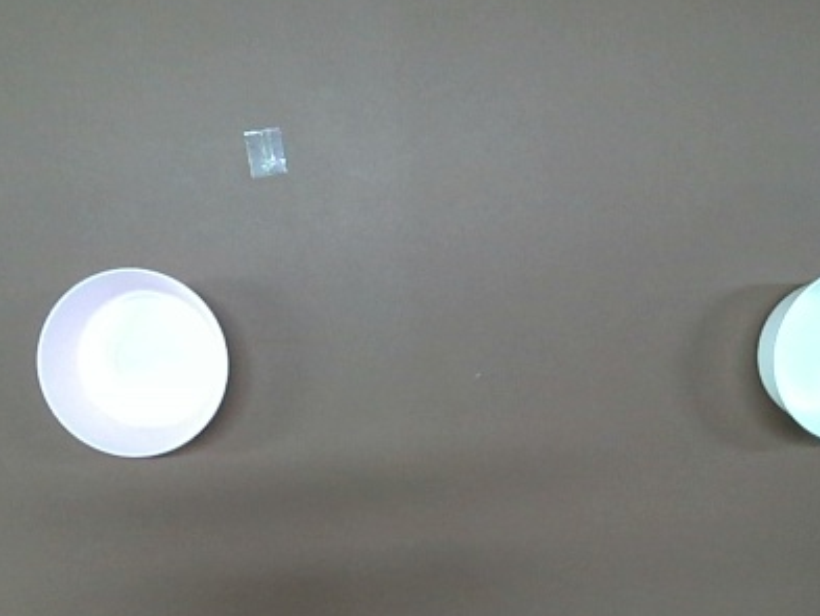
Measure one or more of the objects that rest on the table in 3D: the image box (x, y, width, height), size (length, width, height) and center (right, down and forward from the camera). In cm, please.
white bowl: [38, 269, 192, 188]; [12.1, 11.5, 3.3]; [-18.2, 3.6, 52.9] cm

